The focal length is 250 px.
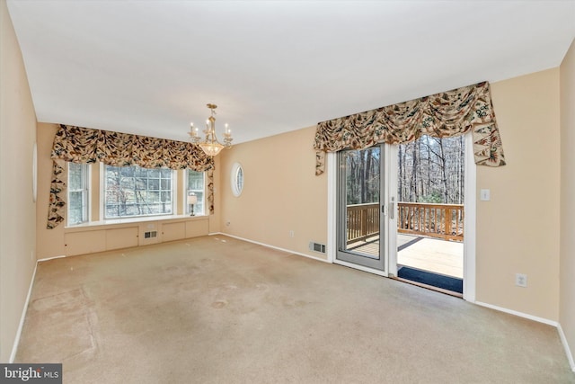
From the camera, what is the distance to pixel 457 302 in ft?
9.18

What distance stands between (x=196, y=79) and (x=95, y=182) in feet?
12.9

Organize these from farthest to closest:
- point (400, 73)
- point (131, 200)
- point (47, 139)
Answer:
point (131, 200) → point (47, 139) → point (400, 73)

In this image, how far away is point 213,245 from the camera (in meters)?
5.41

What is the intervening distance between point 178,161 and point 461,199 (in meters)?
7.52

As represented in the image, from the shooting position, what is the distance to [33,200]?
11.0ft

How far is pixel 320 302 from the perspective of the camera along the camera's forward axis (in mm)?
2795

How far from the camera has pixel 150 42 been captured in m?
1.98

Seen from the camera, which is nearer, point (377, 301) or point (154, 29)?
point (154, 29)

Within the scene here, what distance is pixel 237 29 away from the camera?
181 cm

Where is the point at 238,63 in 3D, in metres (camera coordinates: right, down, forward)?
(-0.46, -1.20, 2.30)

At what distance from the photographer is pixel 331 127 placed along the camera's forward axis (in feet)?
13.6

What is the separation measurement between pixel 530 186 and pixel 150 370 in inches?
146

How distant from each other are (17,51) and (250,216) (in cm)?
445

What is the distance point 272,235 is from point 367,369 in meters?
3.65

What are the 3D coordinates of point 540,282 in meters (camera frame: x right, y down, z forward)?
(2.47, 0.89, 2.40)

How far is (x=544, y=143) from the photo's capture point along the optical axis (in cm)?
239

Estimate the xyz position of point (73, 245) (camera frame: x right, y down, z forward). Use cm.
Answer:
(-405, 102, 464)

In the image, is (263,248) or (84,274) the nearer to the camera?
(84,274)

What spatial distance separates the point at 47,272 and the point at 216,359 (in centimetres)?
359

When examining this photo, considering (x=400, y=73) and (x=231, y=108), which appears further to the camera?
(x=231, y=108)

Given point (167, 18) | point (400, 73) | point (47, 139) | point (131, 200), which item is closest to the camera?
point (167, 18)

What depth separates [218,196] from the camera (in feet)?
22.5
